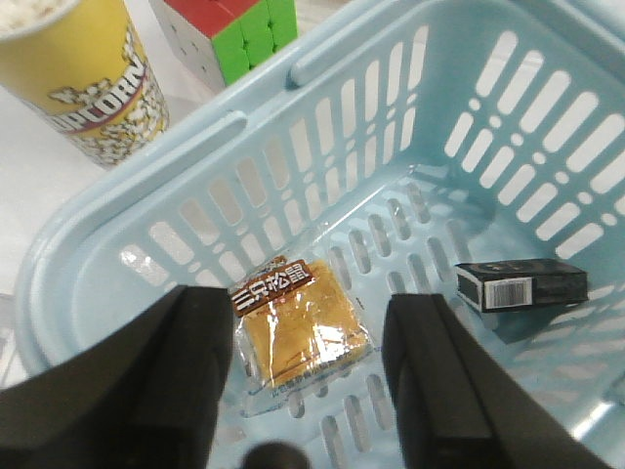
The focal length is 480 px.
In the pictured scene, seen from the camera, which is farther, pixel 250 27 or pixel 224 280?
pixel 250 27

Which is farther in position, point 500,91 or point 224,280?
point 224,280

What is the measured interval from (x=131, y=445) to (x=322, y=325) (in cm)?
25.6

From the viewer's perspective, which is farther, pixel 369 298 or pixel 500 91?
pixel 369 298

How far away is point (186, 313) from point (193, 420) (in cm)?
3.1

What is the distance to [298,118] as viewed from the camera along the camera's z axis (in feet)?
0.881

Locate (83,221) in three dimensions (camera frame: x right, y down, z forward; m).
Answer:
(-0.103, 0.004, 0.216)

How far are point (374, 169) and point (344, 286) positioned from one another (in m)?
0.098

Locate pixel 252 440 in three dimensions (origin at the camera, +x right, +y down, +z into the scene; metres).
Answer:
(-0.043, 0.159, 0.337)

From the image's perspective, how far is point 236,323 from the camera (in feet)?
1.052

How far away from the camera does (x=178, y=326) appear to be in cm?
10.1

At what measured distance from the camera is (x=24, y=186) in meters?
0.437

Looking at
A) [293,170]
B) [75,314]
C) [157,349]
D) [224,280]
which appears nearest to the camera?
[157,349]

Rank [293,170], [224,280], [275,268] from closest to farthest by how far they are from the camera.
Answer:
[293,170] → [275,268] → [224,280]

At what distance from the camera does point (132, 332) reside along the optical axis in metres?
0.090

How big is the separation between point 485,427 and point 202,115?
0.195 metres

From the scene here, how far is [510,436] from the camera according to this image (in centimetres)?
6.9

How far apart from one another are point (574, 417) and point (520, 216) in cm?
19.5

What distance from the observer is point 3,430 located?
0.062m

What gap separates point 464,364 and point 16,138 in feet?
1.610

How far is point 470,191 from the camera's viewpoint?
40.2cm

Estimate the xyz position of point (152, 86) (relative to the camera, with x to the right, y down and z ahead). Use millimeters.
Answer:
(-132, -104, 397)

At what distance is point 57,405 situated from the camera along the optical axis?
0.068 meters
